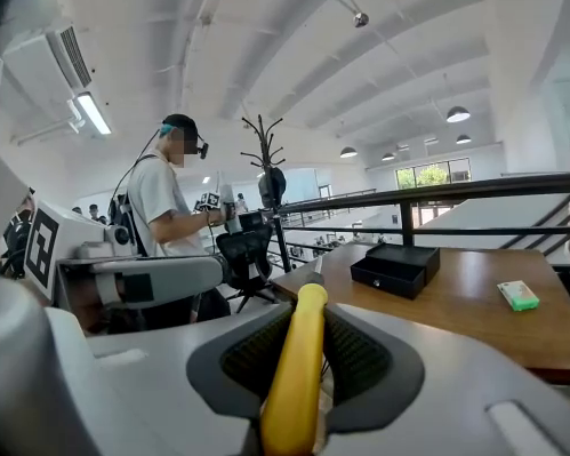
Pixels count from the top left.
range to pixel x=336, y=142 (centimeters)	540
depth difference (pixel x=205, y=125 farther than pixel x=409, y=82) (centimeters)	137
pixel x=300, y=136 camera distance (centimeters)	501
distance from camera to pixel x=261, y=292 (centimeters)	207
distance between pixel x=452, y=249 and pixel x=306, y=332 (centimeters)	86
